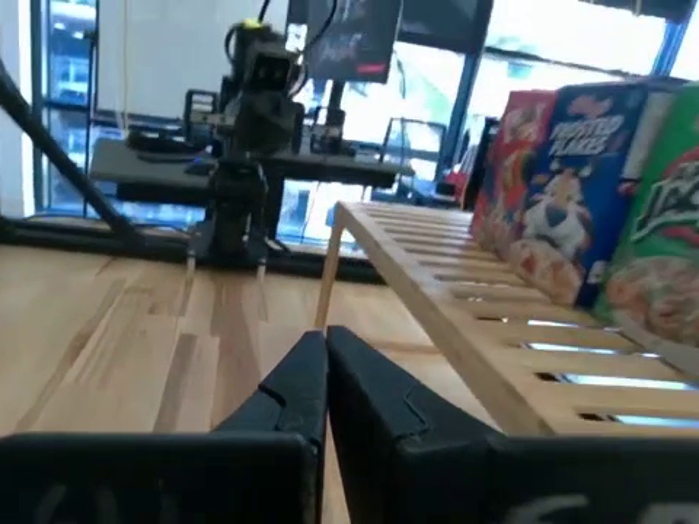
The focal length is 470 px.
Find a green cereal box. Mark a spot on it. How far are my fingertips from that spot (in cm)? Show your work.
Where the fingertips would meet: at (330, 342), depth ≈ 10.9 cm
Green cereal box: at (672, 293), depth ≈ 20.9 cm
Ahead = object depth − fingertip depth = 20.9 − 10.9 = 10.0 cm
Right of the fingertips ≈ 16.3 cm
Down from the fingertips ≈ -0.4 cm
Straight-line distance = √(ahead² + right² + down²) = √(10.0² + 16.3² + (-0.4)²) = 19.1 cm
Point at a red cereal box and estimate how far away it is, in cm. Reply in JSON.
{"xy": [523, 125], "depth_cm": 34.5}
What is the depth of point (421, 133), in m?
3.62
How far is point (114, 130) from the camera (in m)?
3.32
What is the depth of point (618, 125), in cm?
24.0
